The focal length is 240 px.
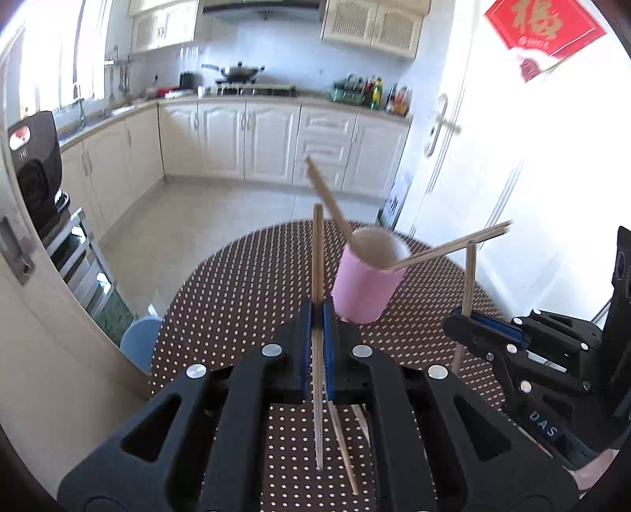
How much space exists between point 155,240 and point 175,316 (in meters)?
1.310

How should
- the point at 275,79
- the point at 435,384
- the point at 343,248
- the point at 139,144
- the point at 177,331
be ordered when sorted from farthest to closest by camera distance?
the point at 275,79 > the point at 139,144 > the point at 343,248 > the point at 177,331 > the point at 435,384

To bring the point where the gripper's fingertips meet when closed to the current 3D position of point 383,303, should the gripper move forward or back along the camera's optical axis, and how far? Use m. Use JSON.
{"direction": "forward", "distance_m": 0.168}

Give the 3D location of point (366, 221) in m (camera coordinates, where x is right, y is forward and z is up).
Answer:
(0.366, 1.783, 0.163)

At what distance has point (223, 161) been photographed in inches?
70.27

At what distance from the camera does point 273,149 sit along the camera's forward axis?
172.3 cm

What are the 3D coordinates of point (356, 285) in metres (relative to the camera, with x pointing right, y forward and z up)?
(0.045, 0.274, -0.049)

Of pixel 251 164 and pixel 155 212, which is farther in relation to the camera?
pixel 251 164

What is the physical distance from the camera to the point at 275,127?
5.280ft

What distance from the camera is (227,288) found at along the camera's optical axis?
336 mm

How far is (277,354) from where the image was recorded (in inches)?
3.12

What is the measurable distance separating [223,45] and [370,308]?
2.402m

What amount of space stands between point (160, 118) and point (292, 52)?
1234 mm

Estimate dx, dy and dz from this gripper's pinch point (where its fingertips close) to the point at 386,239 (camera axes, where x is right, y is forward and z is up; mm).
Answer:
(88, 175, 40)

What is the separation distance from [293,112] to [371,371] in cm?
176.6

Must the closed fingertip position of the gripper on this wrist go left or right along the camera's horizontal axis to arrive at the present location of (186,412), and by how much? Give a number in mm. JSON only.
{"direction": "left", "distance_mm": 37}

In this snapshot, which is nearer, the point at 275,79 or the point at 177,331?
the point at 177,331

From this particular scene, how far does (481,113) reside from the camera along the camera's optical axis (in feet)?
1.633

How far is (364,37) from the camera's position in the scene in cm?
133.1

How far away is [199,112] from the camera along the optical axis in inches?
59.32

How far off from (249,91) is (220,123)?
33.7 cm

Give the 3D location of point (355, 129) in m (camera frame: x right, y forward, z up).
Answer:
(0.271, 1.603, 0.815)

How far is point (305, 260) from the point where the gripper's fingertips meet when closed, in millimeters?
277

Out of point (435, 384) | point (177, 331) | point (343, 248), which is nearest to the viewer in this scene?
point (435, 384)

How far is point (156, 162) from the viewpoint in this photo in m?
1.645

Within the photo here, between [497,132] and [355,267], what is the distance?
1.819 ft

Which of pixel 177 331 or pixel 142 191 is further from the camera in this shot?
pixel 142 191
